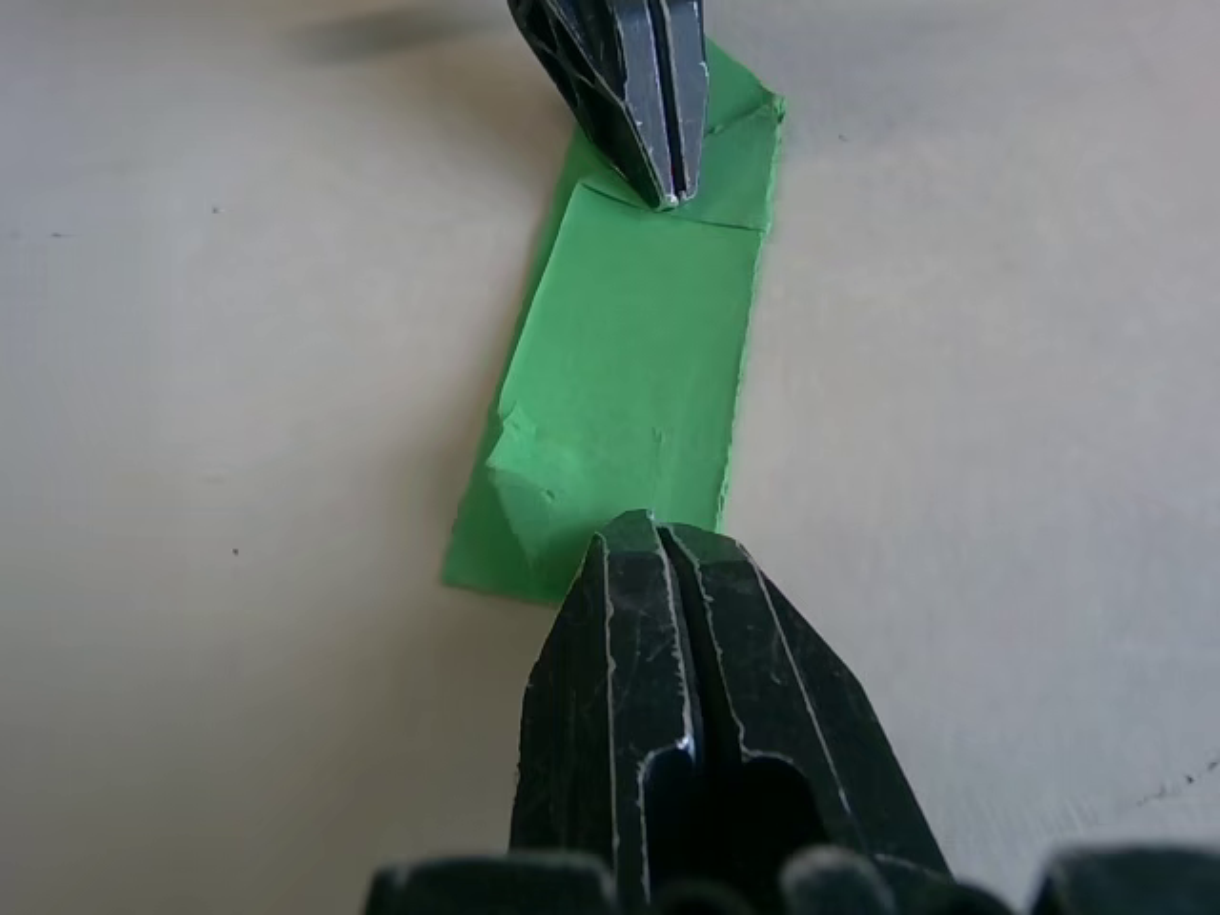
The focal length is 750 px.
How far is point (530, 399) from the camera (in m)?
0.120
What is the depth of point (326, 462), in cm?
11.6
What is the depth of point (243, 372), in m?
0.124
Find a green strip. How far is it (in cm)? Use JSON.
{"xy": [616, 401], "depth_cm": 12.1}
